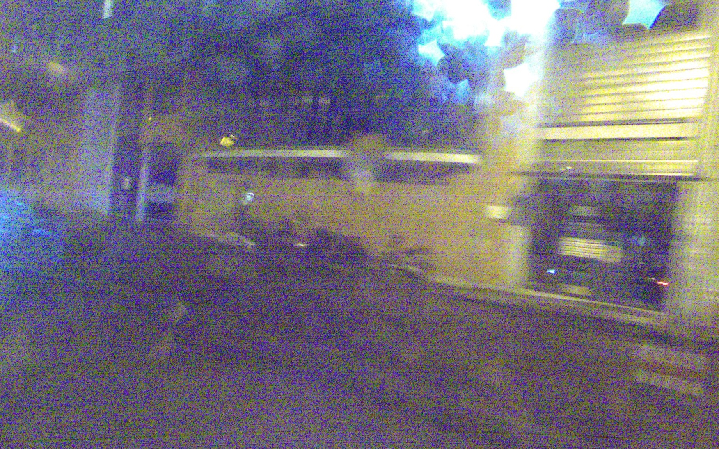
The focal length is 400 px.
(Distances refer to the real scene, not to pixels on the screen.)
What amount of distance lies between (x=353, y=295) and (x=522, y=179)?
202 inches

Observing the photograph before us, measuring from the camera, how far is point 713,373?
5217mm

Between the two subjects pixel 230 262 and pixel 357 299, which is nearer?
pixel 357 299

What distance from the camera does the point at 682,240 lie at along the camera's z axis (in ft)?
26.3

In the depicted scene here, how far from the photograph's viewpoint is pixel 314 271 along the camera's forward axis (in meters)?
10.4

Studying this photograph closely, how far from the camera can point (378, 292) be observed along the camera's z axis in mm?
8612

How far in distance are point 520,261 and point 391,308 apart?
169 inches

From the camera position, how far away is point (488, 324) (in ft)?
22.2

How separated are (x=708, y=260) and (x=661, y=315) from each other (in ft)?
4.47

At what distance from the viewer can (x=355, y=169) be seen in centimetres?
1276

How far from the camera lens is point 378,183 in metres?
12.2

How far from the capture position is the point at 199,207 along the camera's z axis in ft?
56.5

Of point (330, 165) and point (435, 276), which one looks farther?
point (330, 165)

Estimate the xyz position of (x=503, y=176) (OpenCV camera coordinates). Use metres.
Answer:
(3.63, -1.15, 10.14)

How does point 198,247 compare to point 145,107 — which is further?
point 145,107

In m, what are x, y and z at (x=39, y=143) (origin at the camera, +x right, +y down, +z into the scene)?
(-21.12, -5.10, 27.57)

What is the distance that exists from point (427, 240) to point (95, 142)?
75.4ft

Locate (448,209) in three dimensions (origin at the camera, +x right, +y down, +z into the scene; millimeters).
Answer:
(2422, -385, 10908)

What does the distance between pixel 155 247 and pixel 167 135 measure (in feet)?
28.9

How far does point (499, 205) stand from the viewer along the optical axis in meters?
10.1

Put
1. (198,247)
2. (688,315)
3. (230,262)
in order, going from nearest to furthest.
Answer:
1. (688,315)
2. (230,262)
3. (198,247)

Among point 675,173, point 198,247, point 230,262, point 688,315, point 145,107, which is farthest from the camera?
point 145,107

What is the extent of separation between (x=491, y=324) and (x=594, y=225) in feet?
13.9
